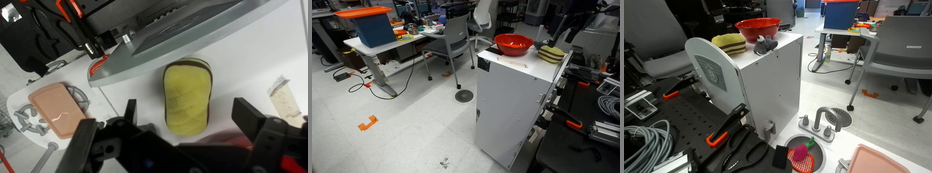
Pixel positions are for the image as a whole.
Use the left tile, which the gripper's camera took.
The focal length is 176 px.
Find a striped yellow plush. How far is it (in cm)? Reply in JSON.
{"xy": [187, 96], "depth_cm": 17.1}
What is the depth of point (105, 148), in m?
0.111
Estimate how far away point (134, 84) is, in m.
0.221
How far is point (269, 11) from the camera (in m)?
0.145
